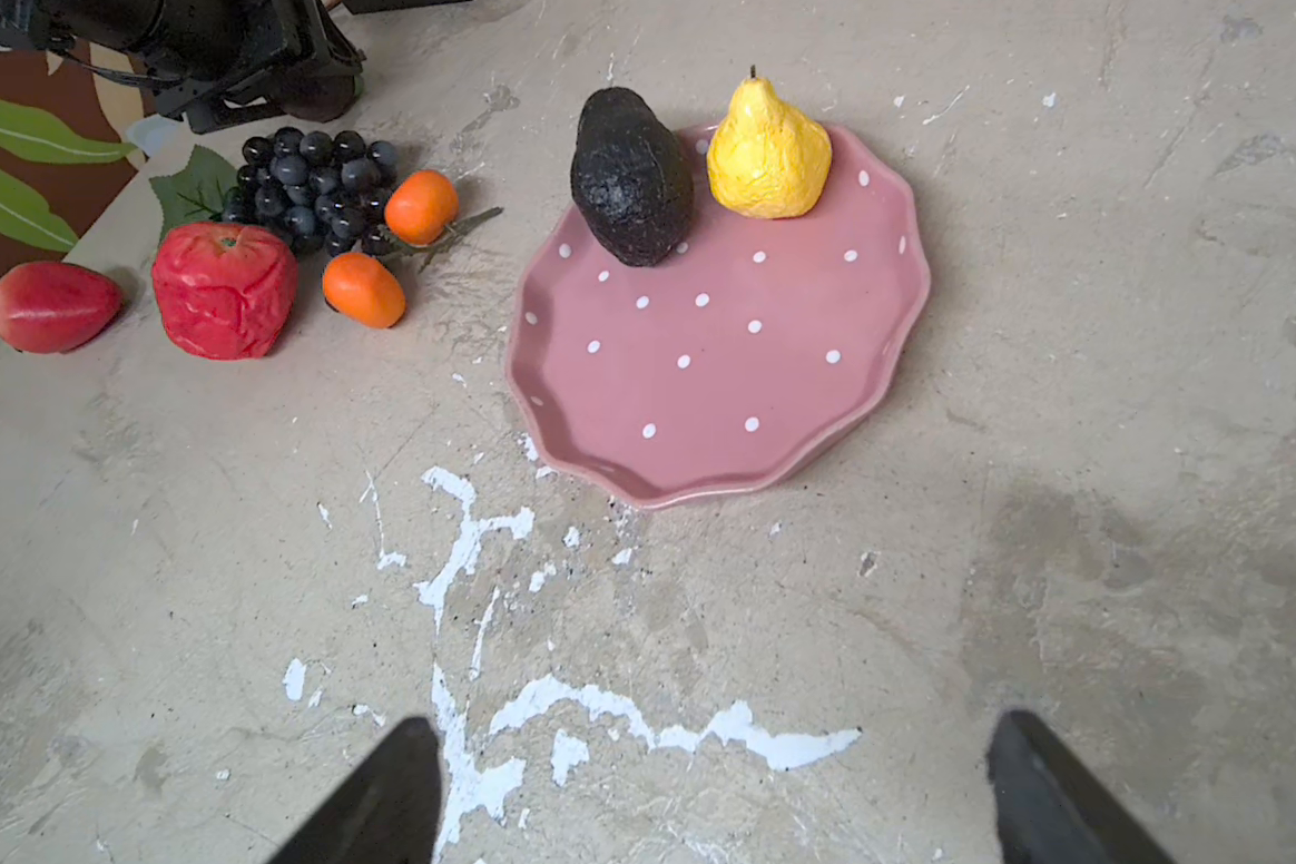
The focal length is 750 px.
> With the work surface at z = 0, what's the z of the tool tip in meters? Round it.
0.18 meters.
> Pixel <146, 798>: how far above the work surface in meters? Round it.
0.00 meters.
